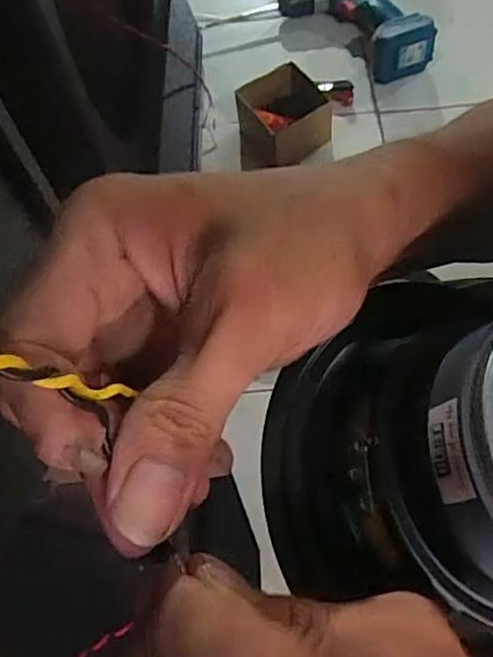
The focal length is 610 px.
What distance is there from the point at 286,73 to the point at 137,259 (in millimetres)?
757

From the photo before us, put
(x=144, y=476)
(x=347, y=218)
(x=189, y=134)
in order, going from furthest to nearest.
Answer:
(x=189, y=134)
(x=347, y=218)
(x=144, y=476)

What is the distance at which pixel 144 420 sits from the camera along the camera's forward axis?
0.144 m

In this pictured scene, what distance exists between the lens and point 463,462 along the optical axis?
0.176 m

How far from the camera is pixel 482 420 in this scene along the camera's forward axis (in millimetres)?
177

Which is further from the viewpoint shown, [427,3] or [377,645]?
[427,3]

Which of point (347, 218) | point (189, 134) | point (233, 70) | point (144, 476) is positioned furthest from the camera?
point (233, 70)

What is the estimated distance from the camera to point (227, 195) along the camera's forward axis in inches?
6.27

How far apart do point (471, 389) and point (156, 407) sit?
3.82 inches

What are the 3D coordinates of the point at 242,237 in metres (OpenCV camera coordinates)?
(-0.001, -0.023, 0.152)

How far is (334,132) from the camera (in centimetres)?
83.7

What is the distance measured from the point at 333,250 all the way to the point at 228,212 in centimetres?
2.9

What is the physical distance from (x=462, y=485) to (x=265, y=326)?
82 mm

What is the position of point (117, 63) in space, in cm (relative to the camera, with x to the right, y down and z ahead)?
(-16.4, -33.9, 79.1)

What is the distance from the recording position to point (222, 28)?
37.84 inches

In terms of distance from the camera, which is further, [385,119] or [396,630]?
[385,119]

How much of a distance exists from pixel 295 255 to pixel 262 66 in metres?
0.907

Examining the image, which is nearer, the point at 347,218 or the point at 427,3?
the point at 347,218

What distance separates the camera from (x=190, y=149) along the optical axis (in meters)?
0.847

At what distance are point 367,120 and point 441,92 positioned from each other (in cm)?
16.2

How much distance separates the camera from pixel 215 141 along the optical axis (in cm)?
86.1

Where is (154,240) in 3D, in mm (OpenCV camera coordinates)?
(-22, -22, 152)

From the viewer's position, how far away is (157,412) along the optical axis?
0.471 feet
